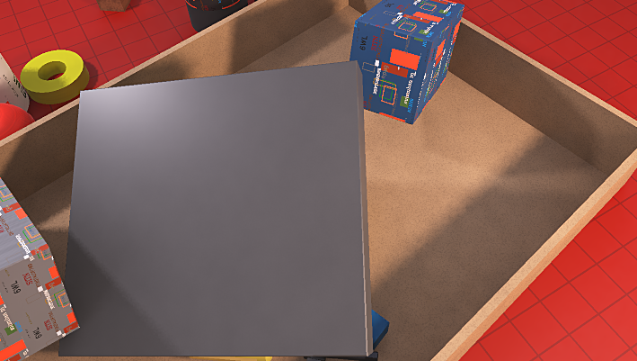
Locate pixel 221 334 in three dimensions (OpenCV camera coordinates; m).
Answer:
(-0.070, 0.111, 0.394)

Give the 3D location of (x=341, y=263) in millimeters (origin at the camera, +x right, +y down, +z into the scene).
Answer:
(17, 59, 385)

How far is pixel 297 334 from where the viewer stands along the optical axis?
382mm

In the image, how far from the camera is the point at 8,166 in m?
0.51

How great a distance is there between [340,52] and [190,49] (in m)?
0.18

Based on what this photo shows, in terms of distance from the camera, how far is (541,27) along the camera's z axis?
676 millimetres

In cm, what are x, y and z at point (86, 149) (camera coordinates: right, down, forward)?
(-19.1, -2.5, 45.1)

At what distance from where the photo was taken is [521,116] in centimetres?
58.3

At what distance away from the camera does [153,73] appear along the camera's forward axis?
558 mm

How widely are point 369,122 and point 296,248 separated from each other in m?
0.24

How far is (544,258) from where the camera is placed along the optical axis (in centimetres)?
41.7

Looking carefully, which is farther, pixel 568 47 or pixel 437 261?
pixel 568 47

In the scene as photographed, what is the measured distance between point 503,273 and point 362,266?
17.0 centimetres

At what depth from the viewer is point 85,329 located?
0.42 meters

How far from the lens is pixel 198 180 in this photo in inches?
16.65

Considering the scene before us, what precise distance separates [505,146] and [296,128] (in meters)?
0.26

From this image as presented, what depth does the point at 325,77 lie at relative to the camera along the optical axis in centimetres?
41.6

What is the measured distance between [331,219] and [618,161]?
31.1 centimetres

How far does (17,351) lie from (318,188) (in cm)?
24.2
